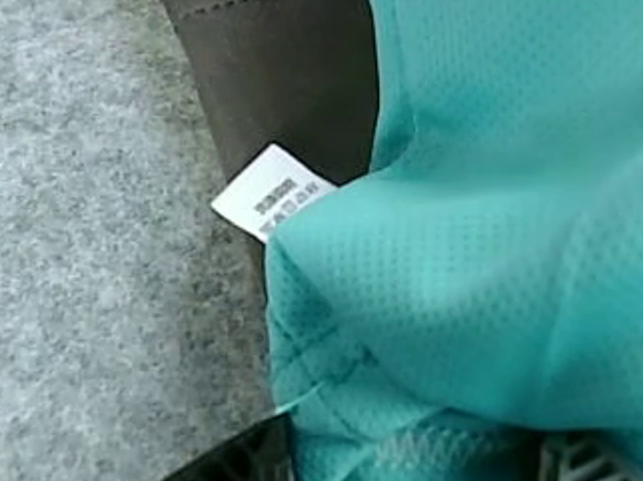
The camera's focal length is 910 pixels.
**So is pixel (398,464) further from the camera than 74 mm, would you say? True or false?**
true

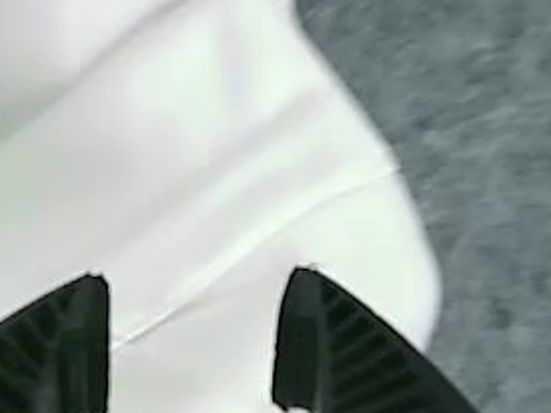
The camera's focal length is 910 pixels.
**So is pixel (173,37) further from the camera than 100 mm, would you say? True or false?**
true

